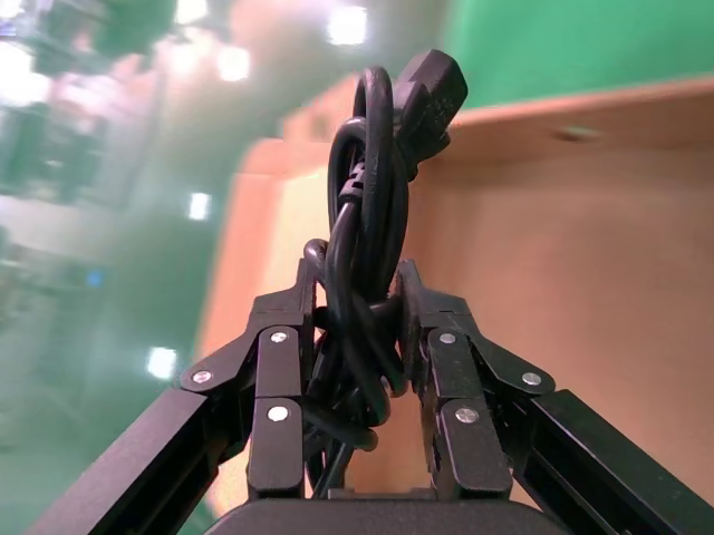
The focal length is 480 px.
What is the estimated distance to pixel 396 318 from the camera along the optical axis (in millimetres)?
145

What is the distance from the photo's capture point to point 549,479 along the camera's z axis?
0.103m

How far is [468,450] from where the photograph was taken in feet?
0.286

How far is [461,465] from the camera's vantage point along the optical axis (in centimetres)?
8.4

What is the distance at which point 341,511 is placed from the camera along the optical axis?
70 millimetres

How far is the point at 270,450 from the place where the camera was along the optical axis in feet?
0.277
